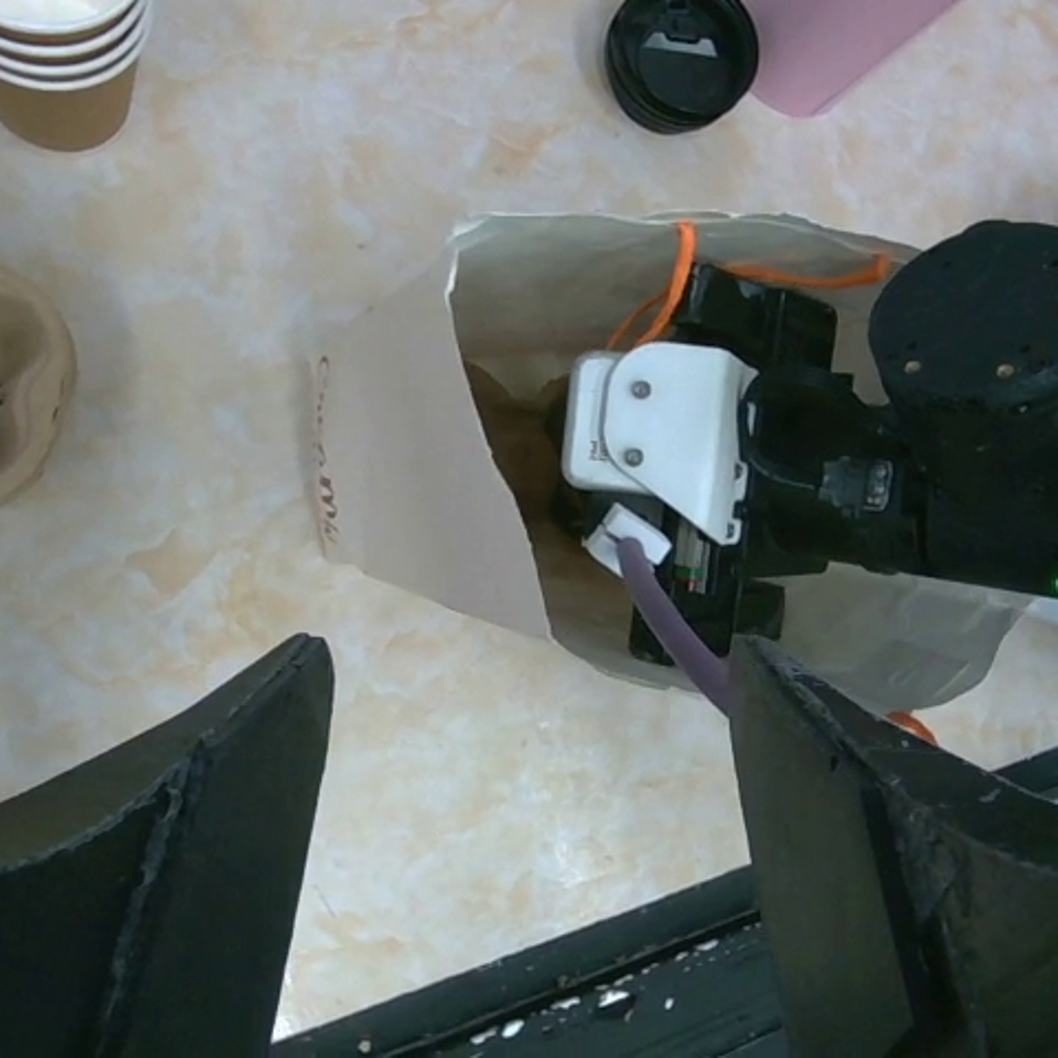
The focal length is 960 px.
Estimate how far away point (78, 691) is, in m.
0.455
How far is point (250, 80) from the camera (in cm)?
51.9
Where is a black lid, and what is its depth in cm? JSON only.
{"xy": [684, 42], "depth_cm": 59.3}
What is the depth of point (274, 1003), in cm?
11.4
